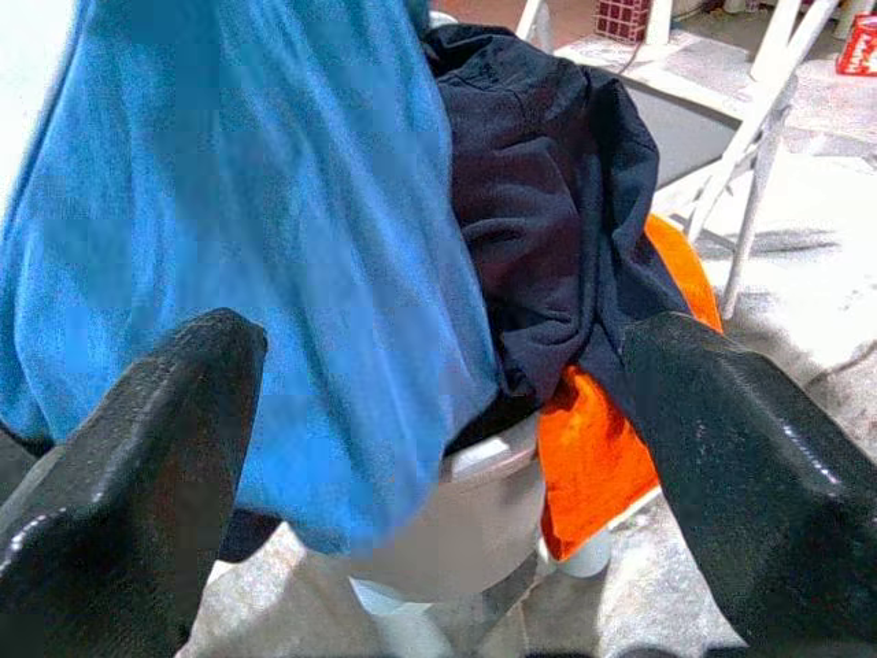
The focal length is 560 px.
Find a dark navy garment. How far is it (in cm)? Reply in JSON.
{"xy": [555, 151], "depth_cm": 23.0}
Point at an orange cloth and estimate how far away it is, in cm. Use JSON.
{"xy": [598, 466], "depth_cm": 22.0}
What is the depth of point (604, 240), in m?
0.231
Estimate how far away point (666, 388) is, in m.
0.087
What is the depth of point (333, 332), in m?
0.190
